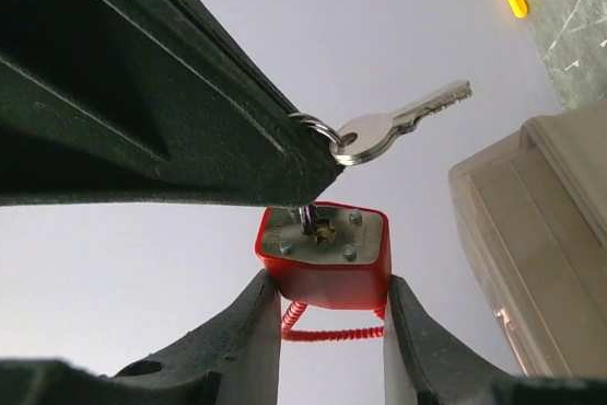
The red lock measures 0.034m across.
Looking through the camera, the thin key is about 0.109m away.
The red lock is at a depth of 0.120m.
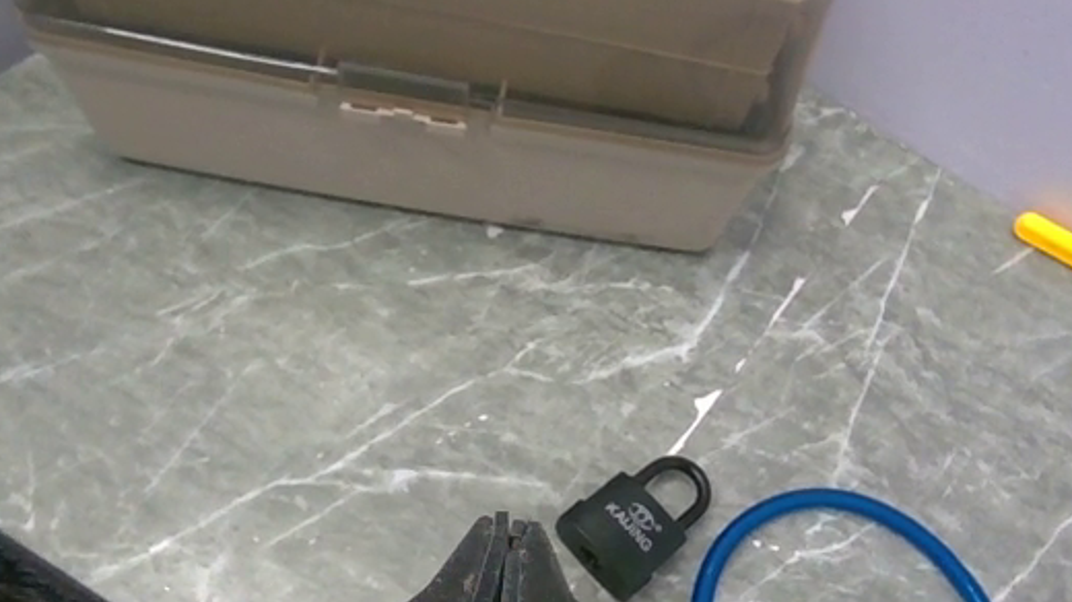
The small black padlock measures 0.051m across.
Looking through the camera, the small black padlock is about 0.478m away.
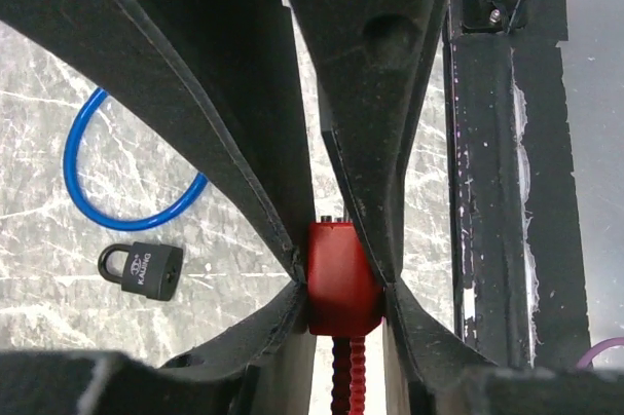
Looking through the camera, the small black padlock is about 0.447m away.
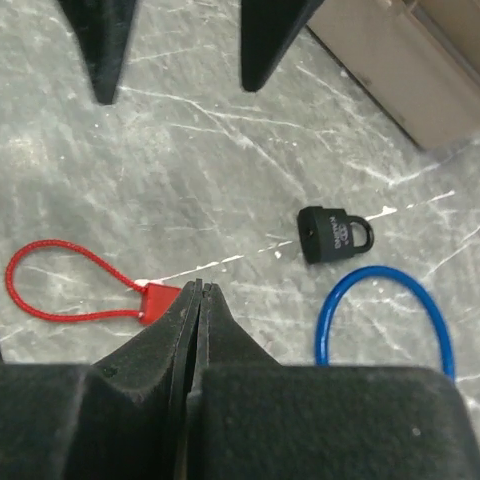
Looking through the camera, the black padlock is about 0.428m away.
